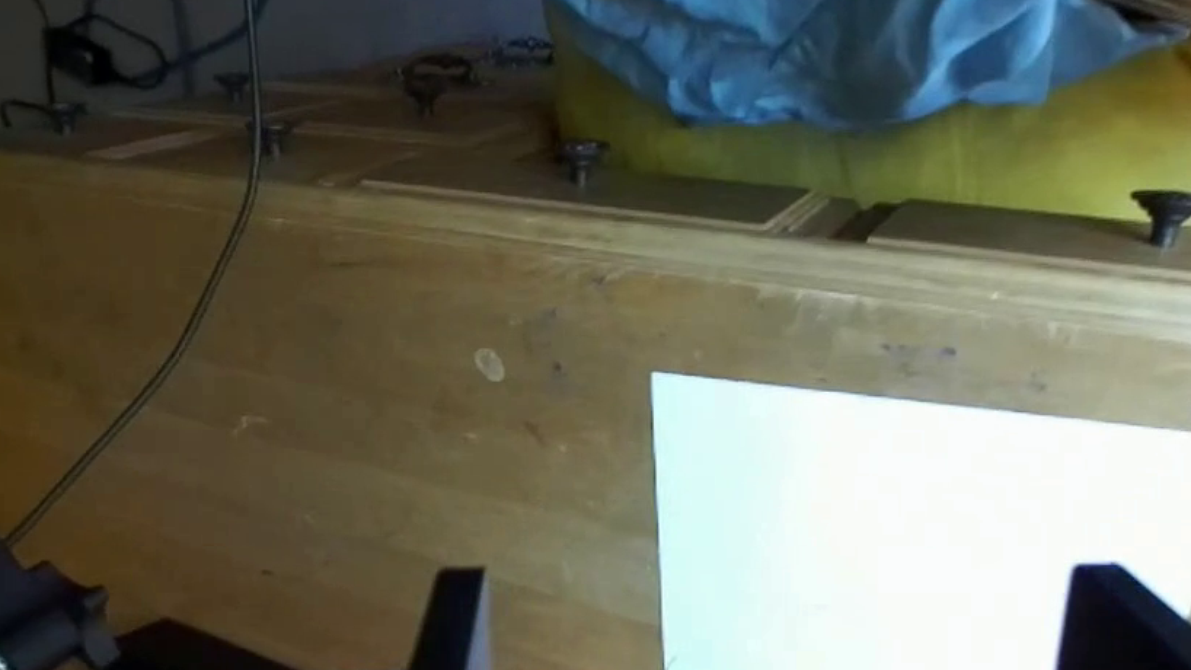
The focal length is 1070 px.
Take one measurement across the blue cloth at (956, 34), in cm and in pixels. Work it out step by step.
Physical size: about 28.7 cm
Opposite edges: (565, 34), (1182, 34)
Apparent size = 1182 - 565 = 617 px
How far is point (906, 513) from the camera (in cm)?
44.0
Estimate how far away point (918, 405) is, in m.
0.42
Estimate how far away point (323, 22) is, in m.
1.35
